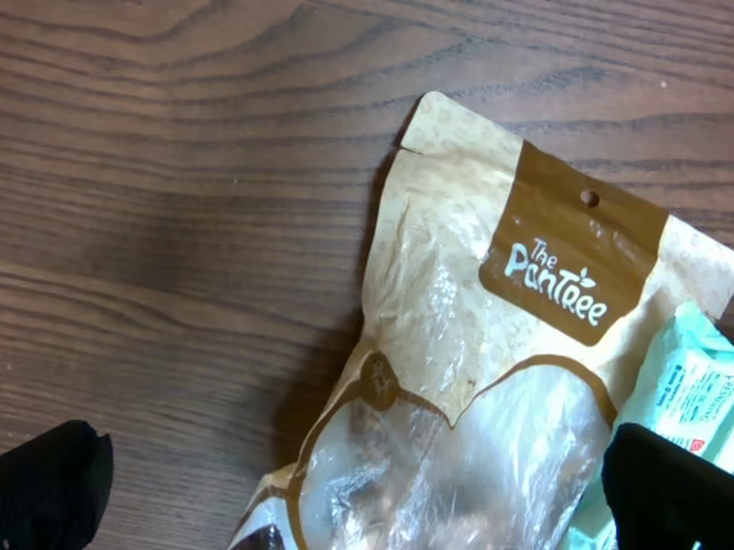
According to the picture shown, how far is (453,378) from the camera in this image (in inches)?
7.08

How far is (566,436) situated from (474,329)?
0.069 meters

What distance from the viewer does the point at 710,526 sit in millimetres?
70

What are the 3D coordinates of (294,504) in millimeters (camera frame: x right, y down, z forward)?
(-28, 89, 190)

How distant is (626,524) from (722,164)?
0.585ft

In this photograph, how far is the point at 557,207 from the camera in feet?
0.621

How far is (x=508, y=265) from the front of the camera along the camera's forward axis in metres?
0.182

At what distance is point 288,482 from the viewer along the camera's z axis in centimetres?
19.2

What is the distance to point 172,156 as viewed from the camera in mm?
196

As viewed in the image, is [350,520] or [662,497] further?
[350,520]

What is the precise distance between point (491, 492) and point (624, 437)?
0.390 ft

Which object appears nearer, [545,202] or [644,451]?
[644,451]

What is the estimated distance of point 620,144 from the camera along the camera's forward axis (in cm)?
20.4

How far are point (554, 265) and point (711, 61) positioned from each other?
0.104 meters

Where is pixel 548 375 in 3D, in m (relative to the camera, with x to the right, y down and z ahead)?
(0.071, 0.039, 0.199)

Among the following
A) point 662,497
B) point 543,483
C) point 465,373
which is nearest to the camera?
point 662,497

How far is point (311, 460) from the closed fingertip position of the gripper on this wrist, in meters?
0.106

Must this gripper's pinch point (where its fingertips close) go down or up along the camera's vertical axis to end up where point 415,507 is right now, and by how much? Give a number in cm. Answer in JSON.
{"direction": "down", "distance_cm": 5.4}

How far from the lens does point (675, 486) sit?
0.250ft

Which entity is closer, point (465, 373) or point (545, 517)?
point (465, 373)

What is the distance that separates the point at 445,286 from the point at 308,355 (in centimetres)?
7.2

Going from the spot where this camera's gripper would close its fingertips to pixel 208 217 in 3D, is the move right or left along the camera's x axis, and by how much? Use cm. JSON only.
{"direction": "left", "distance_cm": 5.9}

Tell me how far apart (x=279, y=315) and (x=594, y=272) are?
126mm

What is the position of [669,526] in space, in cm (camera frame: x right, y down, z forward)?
(4.7, 3.9, 8.0)

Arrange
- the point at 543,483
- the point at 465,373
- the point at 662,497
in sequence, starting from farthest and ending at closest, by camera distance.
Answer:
the point at 543,483, the point at 465,373, the point at 662,497

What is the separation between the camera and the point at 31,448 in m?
0.075

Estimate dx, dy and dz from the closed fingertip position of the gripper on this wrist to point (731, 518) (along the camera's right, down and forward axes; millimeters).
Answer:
(53, -3, -29)
